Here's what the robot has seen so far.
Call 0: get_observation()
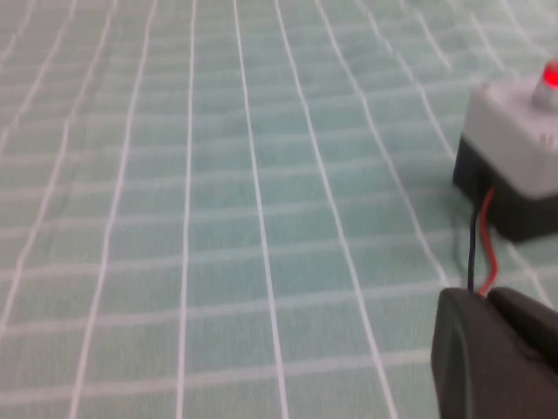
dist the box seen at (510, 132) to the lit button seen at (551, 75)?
Between the box seen at (510, 132) and the lit button seen at (551, 75), the distance is 1.4 inches.
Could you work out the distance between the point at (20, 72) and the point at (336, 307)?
From the point at (20, 72) to the point at (336, 307) it is 16.2 inches.
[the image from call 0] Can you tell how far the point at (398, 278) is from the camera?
The distance from the camera to the point at (398, 278) is 11.7 inches.
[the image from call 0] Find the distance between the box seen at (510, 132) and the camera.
The estimated depth of the box seen at (510, 132) from the camera is 11.5 inches.
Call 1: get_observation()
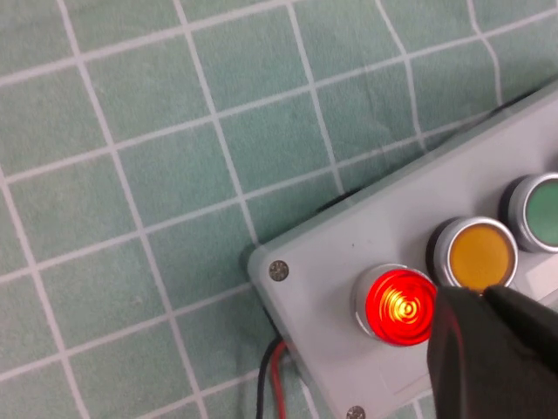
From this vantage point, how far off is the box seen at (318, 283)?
The depth of the box seen at (318, 283) is 7.2 inches.
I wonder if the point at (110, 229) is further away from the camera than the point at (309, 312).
yes
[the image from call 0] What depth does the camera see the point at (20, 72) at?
The distance between the lens and the point at (20, 72) is 20.4 inches.
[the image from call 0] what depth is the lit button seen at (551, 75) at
The lit button seen at (551, 75) lies at roughly 11.4 inches from the camera.
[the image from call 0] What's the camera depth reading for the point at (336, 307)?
The z-distance from the camera to the point at (336, 307) is 11.2 inches.
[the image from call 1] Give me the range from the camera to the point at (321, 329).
Relative to the camera, the point at (321, 329) sits at a depth of 7.2 inches.
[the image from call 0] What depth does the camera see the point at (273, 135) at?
The point at (273, 135) appears at a camera distance of 16.3 inches.
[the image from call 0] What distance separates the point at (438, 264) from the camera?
The z-distance from the camera to the point at (438, 264) is 12.0 inches.
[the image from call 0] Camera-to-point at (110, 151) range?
Along the camera's viewing axis, the point at (110, 151) is 16.0 inches out.
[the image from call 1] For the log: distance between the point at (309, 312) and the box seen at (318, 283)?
As the crow flies, the point at (309, 312) to the box seen at (318, 283) is 0.4 inches.
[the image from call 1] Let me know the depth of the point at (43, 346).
Seen from the camera, the point at (43, 346) lies at a depth of 9.0 inches.
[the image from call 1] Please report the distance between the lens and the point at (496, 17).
The point at (496, 17) is at a depth of 10.6 inches.
